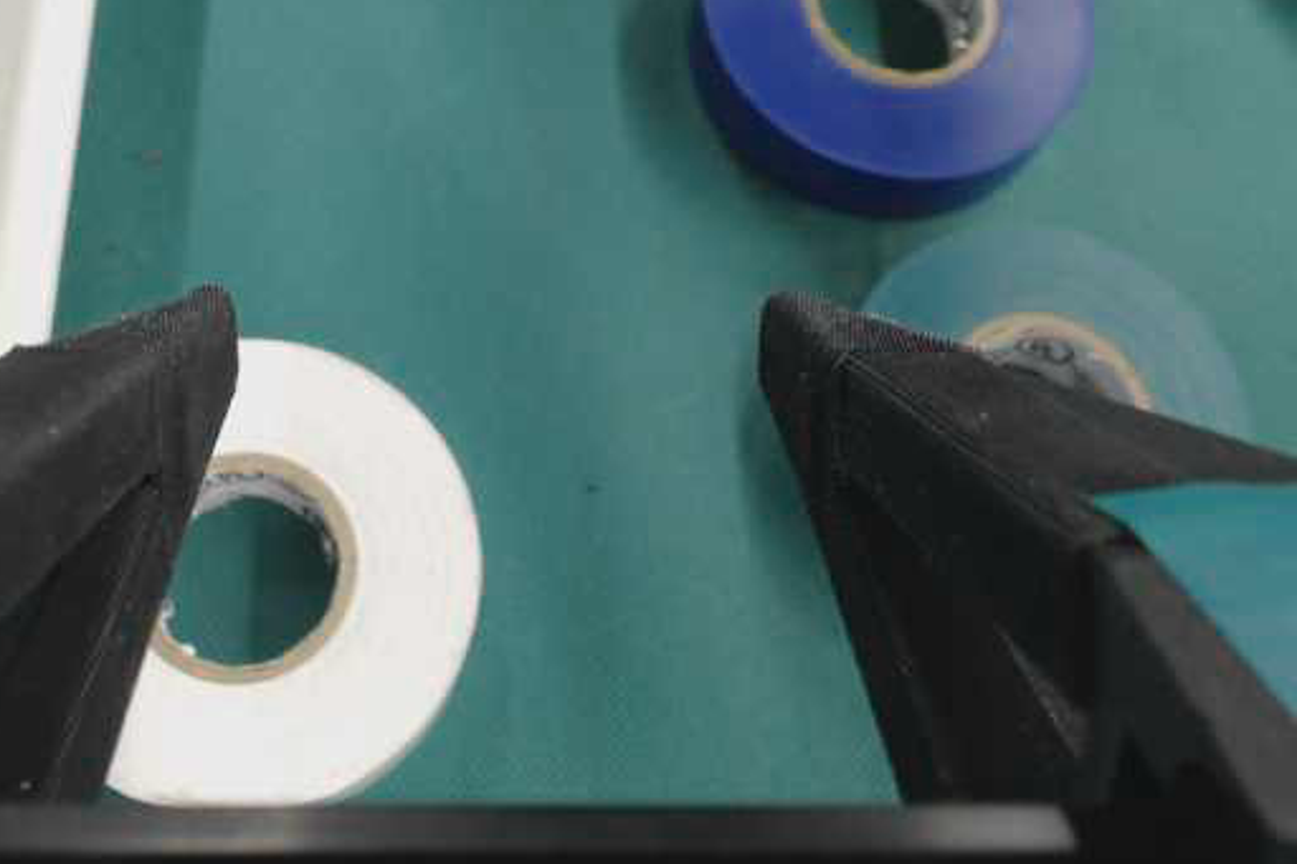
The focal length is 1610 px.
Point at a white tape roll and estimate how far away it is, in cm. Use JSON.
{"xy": [310, 725], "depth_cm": 24.4}
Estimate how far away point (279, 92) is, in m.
0.31
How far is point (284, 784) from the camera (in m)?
0.24
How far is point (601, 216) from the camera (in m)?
0.30
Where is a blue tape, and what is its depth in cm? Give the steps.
Pixel: (974, 277)
Edge pixels: (916, 254), (1230, 361)
Span in pixels = √((1230 − 916)² + (361 − 254)²) = 332 px
Actual span ≈ 5.7 cm
Distance = focal length × actual span ÷ span in pixels = 1610 × 5.7 ÷ 332 = 27.6 cm
